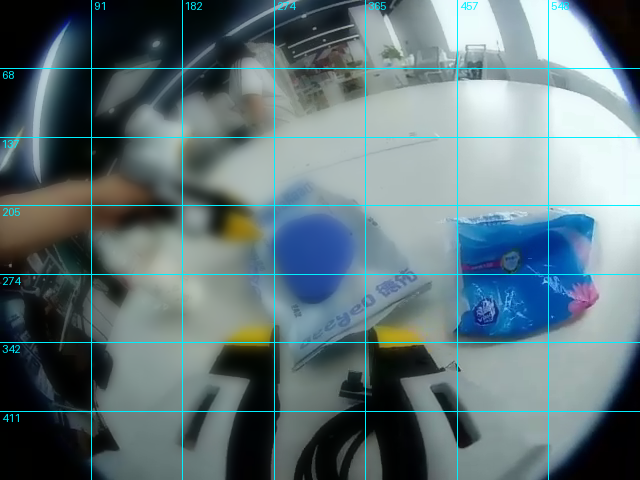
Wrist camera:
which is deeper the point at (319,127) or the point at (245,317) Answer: the point at (319,127)
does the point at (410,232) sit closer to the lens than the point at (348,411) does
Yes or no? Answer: no
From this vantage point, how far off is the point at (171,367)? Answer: roughly 6.5 inches
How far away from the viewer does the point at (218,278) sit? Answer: roughly 9.5 inches
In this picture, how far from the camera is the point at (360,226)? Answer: roughly 7.4 inches
